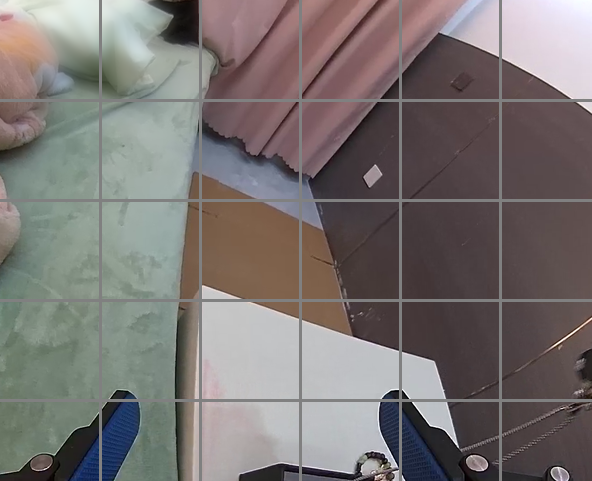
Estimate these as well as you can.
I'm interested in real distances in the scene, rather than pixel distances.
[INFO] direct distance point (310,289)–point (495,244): 0.682 metres.
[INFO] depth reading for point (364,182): 1.497 metres.
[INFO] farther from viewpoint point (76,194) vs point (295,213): Point (295,213).
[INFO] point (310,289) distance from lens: 1.229 metres.
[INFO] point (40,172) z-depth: 0.291 metres.
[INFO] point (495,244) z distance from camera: 0.860 metres.
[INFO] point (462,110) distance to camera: 1.128 metres.
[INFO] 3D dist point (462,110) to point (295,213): 0.901 metres.
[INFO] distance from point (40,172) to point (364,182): 1.359 metres.
